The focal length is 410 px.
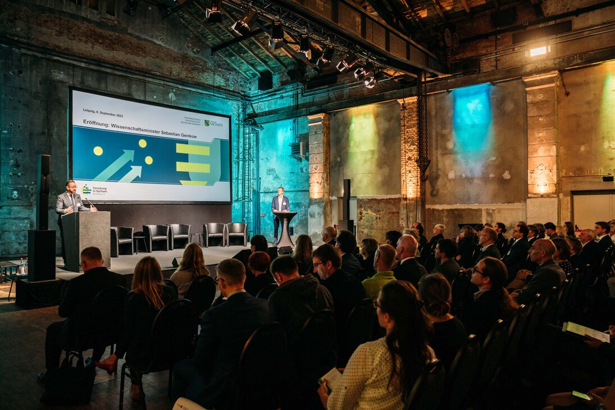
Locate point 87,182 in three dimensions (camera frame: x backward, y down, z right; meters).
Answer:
(-10.16, -0.55, -5.49)

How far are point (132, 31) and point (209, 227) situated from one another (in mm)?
6141

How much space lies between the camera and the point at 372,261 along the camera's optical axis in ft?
15.9

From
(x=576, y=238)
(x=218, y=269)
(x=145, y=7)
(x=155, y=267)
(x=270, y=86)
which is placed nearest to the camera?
(x=218, y=269)

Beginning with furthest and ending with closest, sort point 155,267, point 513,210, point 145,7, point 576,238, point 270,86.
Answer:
point 270,86 → point 145,7 → point 513,210 → point 576,238 → point 155,267

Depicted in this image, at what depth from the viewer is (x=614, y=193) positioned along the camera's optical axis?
9133 millimetres

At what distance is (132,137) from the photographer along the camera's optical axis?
1091 cm

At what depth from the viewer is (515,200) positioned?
10.2 metres

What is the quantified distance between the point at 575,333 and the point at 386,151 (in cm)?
971

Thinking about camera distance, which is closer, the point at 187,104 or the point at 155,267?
the point at 155,267

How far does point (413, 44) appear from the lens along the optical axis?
32.5 ft

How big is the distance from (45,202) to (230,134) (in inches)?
290

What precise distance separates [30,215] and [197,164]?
4462 millimetres

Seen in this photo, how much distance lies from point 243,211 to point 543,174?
953cm

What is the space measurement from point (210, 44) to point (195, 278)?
12.2 meters

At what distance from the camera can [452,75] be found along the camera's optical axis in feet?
36.2

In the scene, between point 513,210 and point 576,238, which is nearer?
point 576,238

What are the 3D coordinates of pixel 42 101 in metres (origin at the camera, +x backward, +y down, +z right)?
(-10.09, -2.55, -6.55)

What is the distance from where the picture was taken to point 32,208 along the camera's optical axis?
9922 mm

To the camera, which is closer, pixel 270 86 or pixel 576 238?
pixel 576 238

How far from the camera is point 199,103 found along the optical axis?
13555mm

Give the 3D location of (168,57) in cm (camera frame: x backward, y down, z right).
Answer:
(-1276, -461, -436)

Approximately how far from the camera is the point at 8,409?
290 cm
